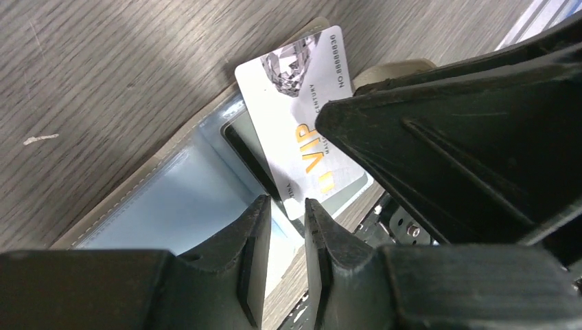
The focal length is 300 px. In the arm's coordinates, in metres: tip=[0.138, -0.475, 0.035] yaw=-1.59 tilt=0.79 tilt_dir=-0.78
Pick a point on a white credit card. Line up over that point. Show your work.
White credit card: at (296, 78)
Going straight down, the gripper lands at: (283, 201)
Error right in the picture ≈ 0.005 m
Error up in the picture ≈ 0.060 m
Picture right, in the arm's axes = (cos(yaw), sin(yaw)) = (cos(-1.59), sin(-1.59)) = (-0.019, -1.000)
Picture up, in the arm's axes = (-sin(yaw), cos(yaw)) = (1.000, -0.019)
Move = error right × picture right + error up × picture up = 0.005 × (-0.019, -1.000) + 0.060 × (1.000, -0.019) = (0.060, -0.006) m
Target = tip + move = (0.138, -0.475) + (0.060, -0.006) = (0.198, -0.481) m
Distance to move = √(0.060² + (-0.006)²) = 0.060 m
Lined up before moving (within 0.02 m)? 0.060 ≥ 0.02, so no
